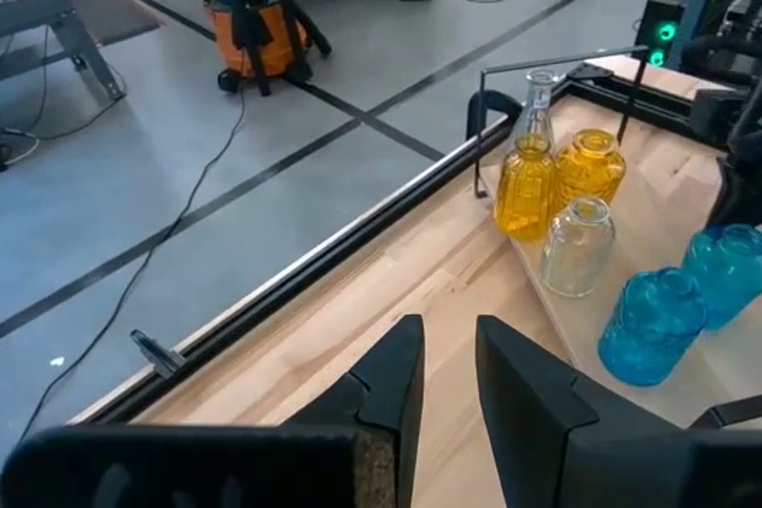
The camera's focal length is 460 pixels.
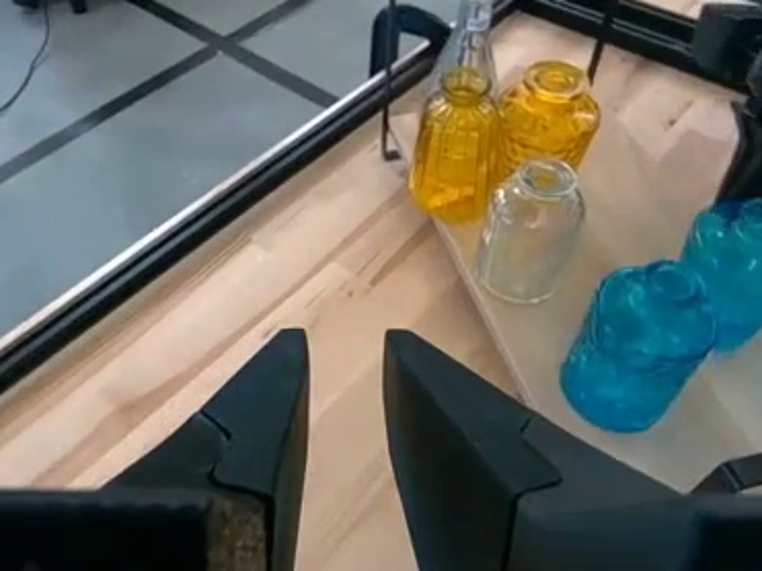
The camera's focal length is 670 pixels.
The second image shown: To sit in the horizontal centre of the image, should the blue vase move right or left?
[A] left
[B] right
A
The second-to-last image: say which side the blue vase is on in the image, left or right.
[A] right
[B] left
A
